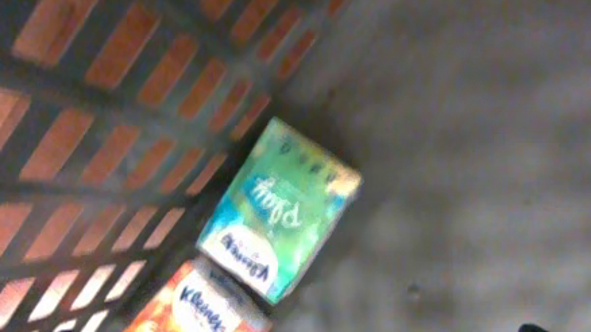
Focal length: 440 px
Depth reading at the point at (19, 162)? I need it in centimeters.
12.5 cm
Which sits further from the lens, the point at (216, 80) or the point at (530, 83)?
The point at (530, 83)
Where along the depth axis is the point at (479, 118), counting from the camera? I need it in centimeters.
21.4 cm
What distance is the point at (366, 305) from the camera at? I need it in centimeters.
22.2 cm
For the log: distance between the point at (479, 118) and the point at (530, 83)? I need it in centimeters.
2.8 cm
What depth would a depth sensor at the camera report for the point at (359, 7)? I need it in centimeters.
22.2 cm
